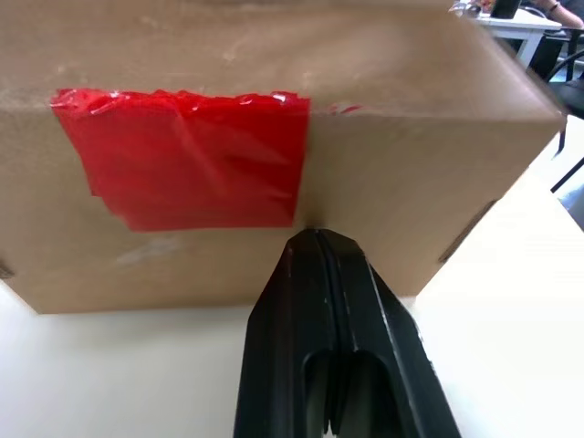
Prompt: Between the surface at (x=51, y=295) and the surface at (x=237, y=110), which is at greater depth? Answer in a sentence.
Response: The farther one is the surface at (x=51, y=295).

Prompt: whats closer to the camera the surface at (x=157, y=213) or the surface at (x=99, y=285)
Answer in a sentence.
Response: I'd say the surface at (x=157, y=213).

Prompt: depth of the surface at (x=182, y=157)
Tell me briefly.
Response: Somewhere near 6.9 cm.

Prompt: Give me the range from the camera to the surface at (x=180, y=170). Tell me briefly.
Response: Depth: 7.1 cm.

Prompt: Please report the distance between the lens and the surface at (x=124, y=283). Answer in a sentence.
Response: The camera is 10.3 cm from the surface at (x=124, y=283).

